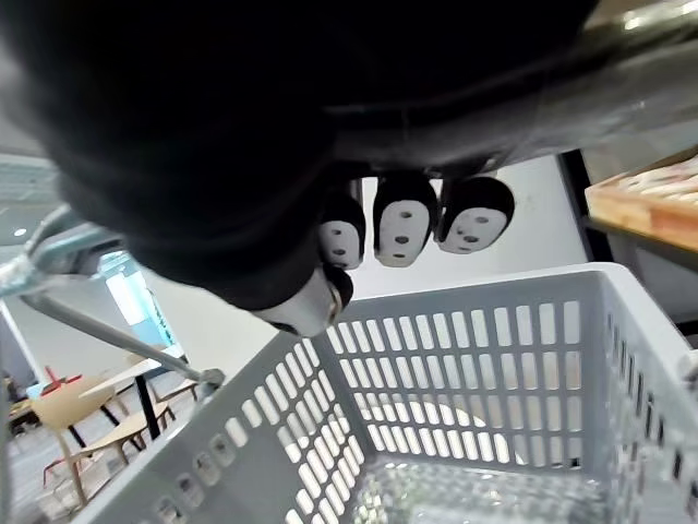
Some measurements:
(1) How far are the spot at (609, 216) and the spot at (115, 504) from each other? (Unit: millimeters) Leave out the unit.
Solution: 802
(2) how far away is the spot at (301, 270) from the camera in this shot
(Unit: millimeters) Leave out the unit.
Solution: 88
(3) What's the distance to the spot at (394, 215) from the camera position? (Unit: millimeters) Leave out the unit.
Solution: 92
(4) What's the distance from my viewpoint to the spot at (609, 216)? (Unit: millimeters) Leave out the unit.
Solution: 620
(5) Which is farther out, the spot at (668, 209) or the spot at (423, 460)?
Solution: spot at (668, 209)
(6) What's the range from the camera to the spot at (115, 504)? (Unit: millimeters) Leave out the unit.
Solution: 175
